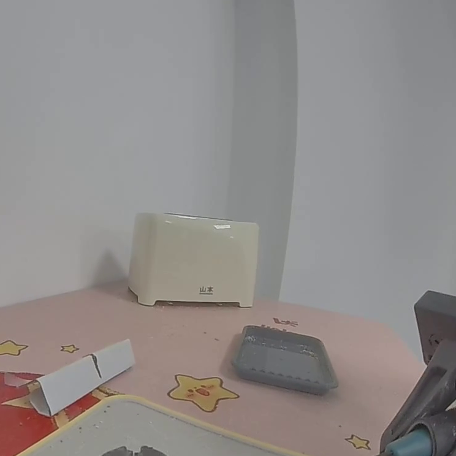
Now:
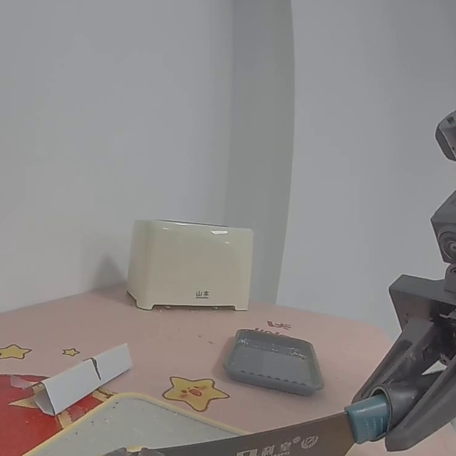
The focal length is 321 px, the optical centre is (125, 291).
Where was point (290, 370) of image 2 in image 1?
[302, 368]
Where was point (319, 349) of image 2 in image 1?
[330, 347]
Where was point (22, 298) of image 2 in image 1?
[20, 293]
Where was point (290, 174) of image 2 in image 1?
[293, 171]
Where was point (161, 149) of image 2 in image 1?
[163, 143]
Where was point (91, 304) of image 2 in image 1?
[91, 300]
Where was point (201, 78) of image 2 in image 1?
[204, 72]
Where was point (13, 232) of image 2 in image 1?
[10, 224]
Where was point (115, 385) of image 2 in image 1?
[116, 383]
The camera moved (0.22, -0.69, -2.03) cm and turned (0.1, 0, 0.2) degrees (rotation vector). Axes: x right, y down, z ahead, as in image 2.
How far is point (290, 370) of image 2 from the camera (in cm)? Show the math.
Same point in image 1: (302, 368)
Lens distortion: too large to triangulate
Depth by eye ≈ 33.9 cm
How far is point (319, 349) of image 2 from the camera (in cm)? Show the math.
Same point in image 1: (330, 347)
Lens distortion: too large to triangulate
Depth by eye ≈ 42.0 cm
